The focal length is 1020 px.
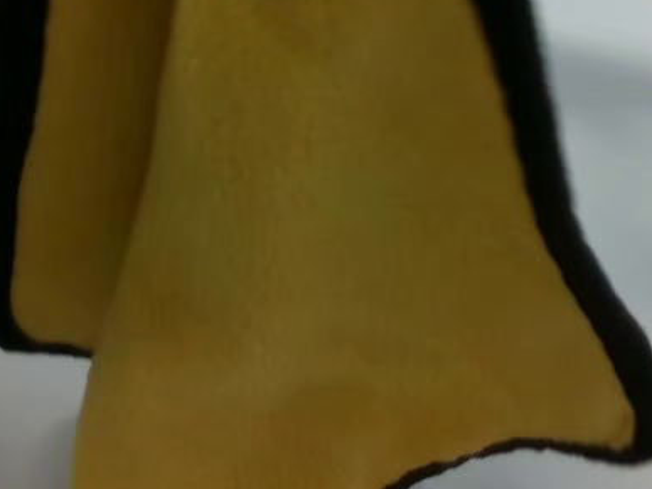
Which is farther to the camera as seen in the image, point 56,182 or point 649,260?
point 649,260

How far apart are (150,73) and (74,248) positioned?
4.6cm

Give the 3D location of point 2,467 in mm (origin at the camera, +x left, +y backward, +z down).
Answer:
(96, -310, 66)

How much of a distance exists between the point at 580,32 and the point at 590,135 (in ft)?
0.283

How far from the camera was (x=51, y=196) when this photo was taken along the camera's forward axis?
180 millimetres

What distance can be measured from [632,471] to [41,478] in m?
0.203

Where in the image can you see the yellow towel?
[336,280]

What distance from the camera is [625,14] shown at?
579 mm

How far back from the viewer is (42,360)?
13.22 inches

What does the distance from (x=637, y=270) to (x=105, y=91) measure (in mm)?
326

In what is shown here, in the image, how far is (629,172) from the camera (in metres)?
0.483

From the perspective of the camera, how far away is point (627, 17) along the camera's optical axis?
57.6 centimetres

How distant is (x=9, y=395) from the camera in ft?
1.067

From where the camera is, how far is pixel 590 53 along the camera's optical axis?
21.37 inches

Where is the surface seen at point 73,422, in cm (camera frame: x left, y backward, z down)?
(7.9, -32.5, 5.6)

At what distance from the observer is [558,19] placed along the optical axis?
0.557 meters

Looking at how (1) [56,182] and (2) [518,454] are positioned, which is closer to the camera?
(1) [56,182]
